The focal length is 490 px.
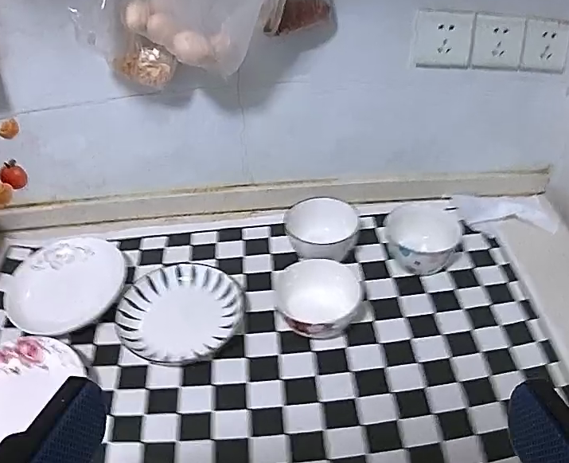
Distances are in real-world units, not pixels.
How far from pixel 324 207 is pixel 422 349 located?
0.269m

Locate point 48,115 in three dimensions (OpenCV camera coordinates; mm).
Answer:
(-370, -180, 697)

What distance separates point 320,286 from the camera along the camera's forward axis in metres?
0.656

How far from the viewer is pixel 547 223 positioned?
747 mm

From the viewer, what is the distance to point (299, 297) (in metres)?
0.649

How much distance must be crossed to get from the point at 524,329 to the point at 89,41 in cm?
68.9

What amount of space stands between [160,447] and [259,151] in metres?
0.462

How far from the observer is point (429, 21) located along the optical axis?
628 mm

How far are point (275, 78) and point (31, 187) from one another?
0.466 meters

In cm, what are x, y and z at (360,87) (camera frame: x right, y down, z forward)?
(11.1, -21.2, 69.9)

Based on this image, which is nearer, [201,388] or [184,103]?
[201,388]

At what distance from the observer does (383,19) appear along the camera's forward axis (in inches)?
24.71

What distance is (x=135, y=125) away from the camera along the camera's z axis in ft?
2.373

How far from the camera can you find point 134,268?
73.6cm

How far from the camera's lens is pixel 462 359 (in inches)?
22.53

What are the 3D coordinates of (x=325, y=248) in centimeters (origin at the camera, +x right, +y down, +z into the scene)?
(5.6, 2.3, 67.3)

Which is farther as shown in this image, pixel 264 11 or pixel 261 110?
pixel 261 110

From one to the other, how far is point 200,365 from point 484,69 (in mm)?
583

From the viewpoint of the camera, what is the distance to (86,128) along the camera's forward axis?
720mm

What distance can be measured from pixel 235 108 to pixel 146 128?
14.3 centimetres

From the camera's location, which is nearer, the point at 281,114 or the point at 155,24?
the point at 155,24
